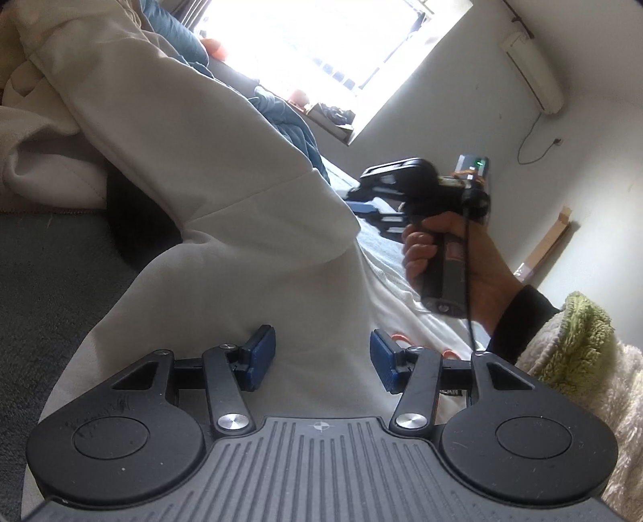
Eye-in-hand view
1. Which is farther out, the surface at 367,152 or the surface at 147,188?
surface at 367,152
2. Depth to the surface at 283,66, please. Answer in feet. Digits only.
7.2
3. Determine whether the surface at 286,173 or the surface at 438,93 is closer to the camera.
surface at 286,173
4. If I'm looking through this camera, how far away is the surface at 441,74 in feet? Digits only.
5.8
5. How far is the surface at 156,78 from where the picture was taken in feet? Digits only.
0.6
